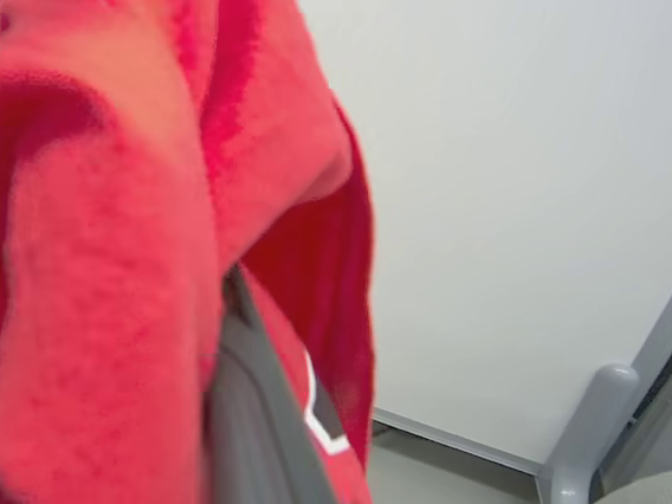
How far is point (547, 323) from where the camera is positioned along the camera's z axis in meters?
0.684

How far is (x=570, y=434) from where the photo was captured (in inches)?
29.20

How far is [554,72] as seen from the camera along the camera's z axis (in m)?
0.567

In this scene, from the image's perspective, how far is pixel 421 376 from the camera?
73.9cm

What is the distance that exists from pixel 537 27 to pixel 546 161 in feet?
0.410

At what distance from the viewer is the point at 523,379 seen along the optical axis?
721 mm

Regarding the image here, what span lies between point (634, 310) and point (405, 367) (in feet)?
0.782

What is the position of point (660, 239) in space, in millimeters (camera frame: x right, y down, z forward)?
(296, -14, 625)

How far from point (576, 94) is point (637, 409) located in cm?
36.2

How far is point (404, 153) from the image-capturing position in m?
0.619

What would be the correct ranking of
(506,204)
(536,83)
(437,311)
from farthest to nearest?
(437,311)
(506,204)
(536,83)

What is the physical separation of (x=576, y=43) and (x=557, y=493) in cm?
49.7

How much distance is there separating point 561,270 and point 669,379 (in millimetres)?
171

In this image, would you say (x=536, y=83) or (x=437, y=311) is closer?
(x=536, y=83)

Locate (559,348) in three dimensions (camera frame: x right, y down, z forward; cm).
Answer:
(22.8, 10.1, 69.5)

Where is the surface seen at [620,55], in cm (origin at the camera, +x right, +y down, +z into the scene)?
(23.9, -17.1, 55.4)

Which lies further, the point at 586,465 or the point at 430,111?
the point at 586,465

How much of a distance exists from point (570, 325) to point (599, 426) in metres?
0.130

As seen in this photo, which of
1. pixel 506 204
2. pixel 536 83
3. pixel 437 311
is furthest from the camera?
pixel 437 311

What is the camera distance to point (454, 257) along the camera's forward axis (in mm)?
663

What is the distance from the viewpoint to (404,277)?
0.684 meters

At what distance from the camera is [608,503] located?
1.550 ft
